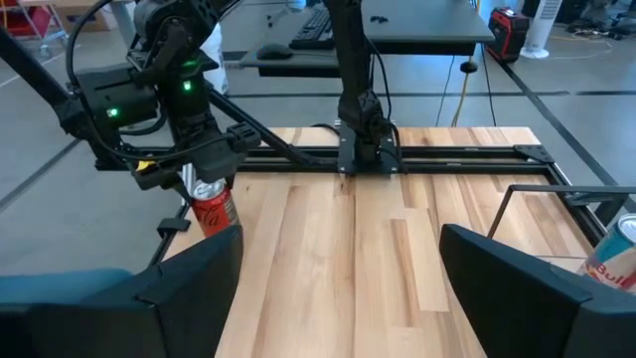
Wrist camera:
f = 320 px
Looking at this frame, how far are the fingertips from the can at pixel (213, 203) in mm? Leave out the unit.
=> 425
How far are the tips of the gripper jaws from the blue canned beverage in mm? Leave out the unit.
=> 401
